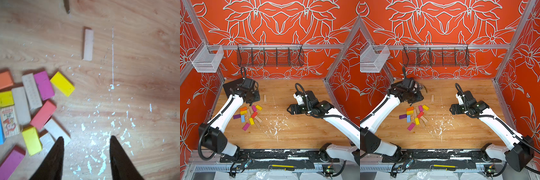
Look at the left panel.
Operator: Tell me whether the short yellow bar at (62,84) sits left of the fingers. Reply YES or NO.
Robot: YES
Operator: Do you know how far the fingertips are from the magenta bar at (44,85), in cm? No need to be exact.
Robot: Something like 19 centimeters.
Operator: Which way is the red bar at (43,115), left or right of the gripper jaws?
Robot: Left, judging by the image.
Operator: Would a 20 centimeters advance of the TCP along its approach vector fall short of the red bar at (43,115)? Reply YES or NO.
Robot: NO
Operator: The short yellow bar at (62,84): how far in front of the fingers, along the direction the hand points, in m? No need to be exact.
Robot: That'd be 0.17 meters.
